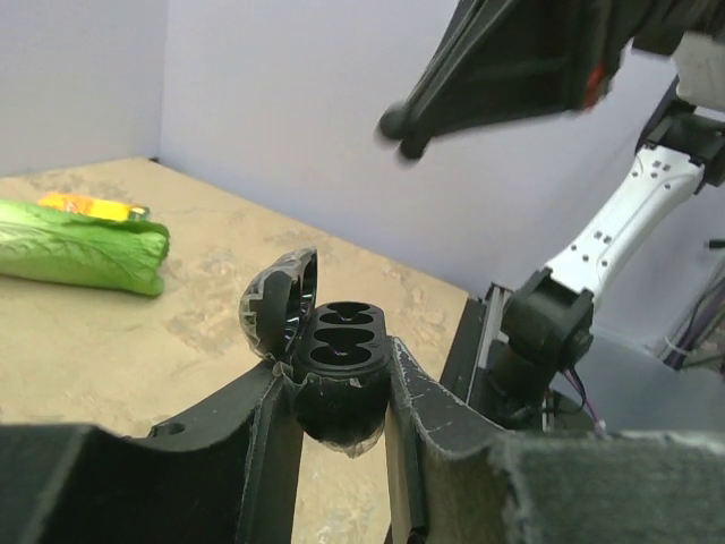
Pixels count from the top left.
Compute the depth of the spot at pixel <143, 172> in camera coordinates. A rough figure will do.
81 centimeters.
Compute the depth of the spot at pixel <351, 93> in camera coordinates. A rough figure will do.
75 centimeters.
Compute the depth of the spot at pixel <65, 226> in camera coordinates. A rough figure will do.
46 centimeters.
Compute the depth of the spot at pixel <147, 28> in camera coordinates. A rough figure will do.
78 centimeters.
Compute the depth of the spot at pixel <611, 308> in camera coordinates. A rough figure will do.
73 centimeters.
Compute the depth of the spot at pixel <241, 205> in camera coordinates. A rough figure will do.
81 centimeters.
